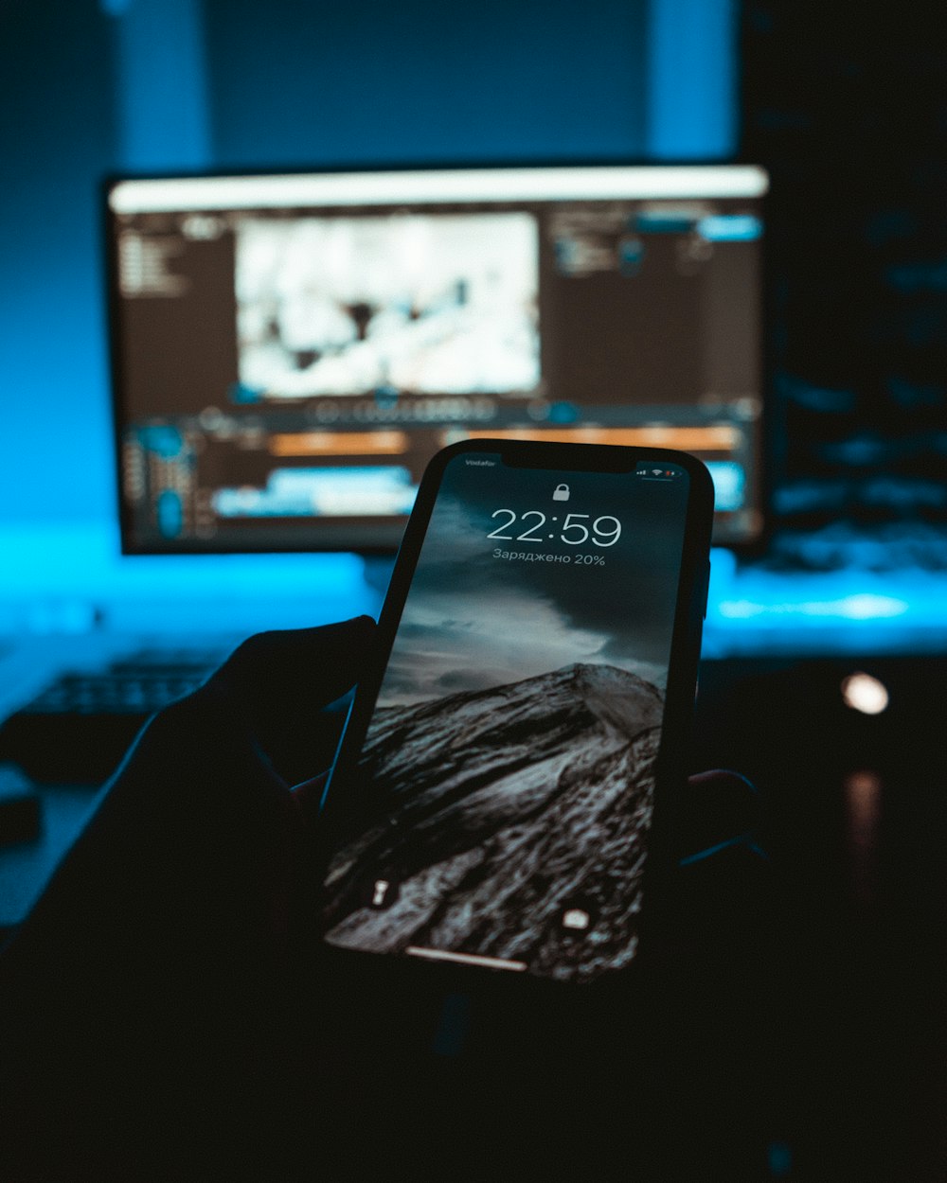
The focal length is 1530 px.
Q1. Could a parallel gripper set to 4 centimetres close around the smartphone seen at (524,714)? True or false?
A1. false

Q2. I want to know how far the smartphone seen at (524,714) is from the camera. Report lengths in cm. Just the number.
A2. 39.6

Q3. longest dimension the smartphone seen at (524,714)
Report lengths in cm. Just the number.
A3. 13.8

